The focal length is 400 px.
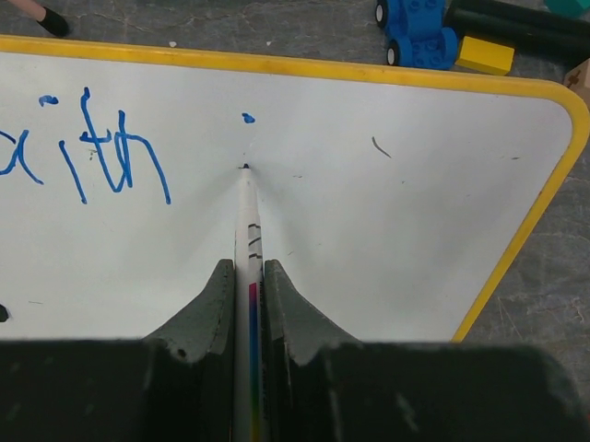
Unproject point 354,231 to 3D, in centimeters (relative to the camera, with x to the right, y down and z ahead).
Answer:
(3.0, 0.5, 20.6)

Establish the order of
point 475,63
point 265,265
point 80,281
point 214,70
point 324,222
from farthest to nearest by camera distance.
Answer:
point 475,63 → point 80,281 → point 324,222 → point 214,70 → point 265,265

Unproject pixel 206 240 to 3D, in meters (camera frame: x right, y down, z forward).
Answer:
(-0.048, 0.011, 0.212)

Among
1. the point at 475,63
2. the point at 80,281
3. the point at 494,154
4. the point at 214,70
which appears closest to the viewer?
the point at 214,70

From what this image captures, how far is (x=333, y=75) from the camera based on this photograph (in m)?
0.158

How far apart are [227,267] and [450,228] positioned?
0.405ft

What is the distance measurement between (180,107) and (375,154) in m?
0.087

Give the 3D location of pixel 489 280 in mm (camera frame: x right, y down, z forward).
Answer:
(105, 32, 226)

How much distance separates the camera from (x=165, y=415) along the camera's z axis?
0.044 m

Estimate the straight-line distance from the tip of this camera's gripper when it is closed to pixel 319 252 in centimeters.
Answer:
7.3

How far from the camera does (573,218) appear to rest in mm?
399

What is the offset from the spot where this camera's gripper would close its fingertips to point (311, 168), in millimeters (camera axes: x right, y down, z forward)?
(23, -42, 35)

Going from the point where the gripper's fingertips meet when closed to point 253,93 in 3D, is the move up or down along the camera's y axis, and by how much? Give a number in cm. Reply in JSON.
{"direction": "up", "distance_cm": 7.0}

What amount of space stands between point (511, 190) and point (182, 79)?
6.03 inches

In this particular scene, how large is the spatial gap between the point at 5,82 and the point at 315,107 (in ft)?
0.441

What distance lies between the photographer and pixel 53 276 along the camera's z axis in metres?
0.235

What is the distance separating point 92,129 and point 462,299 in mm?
215

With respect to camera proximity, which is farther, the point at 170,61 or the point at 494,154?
the point at 494,154

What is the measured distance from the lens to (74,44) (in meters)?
0.151

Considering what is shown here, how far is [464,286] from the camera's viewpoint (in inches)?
9.01

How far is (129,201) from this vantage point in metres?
0.197

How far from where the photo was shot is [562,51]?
40.5cm

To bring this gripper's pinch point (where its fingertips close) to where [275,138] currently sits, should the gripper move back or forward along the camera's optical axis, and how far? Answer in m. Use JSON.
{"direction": "forward", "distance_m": 0.026}

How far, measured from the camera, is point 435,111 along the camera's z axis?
0.167 metres

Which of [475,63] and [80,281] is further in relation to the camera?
[475,63]

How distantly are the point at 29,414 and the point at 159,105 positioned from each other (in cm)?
15.6
